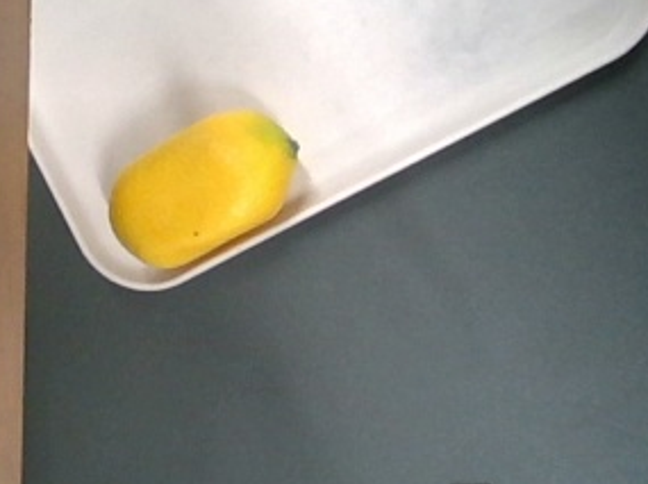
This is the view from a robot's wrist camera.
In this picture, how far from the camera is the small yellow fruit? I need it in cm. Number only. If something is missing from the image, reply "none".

33.9

